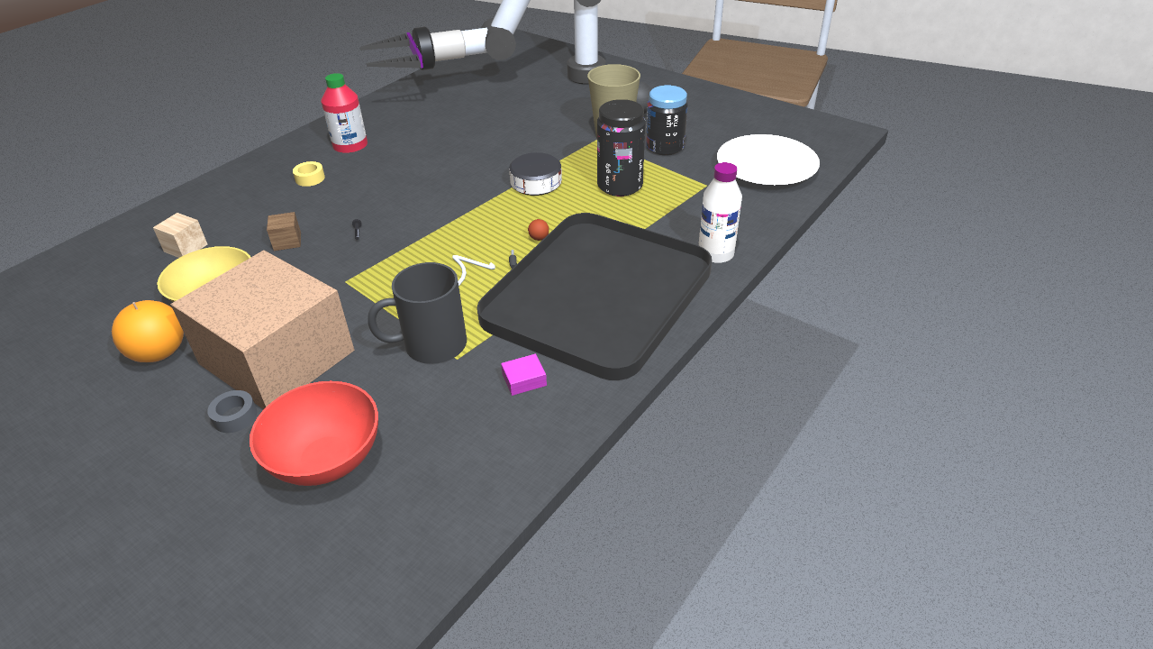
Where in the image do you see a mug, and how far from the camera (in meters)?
(429, 320), 0.926 meters

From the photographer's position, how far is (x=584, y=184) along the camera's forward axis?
1284mm

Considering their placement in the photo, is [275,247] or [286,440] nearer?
[286,440]

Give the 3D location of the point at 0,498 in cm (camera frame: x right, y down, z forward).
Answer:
(-61.5, 18.6, 83.3)

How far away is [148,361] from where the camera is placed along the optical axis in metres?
0.966

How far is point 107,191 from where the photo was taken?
304.6cm

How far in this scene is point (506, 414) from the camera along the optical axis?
2.979 ft

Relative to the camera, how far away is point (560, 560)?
70.37 inches

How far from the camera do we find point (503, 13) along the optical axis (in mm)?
1478

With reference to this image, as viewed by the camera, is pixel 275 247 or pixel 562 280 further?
pixel 275 247

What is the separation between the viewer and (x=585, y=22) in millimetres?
1501

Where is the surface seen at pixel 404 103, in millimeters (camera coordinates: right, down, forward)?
(-335, -432, 1525)

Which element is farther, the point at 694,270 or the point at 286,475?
the point at 694,270

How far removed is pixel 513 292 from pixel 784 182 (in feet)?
1.604

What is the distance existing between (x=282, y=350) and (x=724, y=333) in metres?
1.656

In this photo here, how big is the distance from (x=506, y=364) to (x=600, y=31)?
3607 mm

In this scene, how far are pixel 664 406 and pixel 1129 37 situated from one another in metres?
2.912

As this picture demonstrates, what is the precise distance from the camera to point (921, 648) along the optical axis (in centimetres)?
161.5
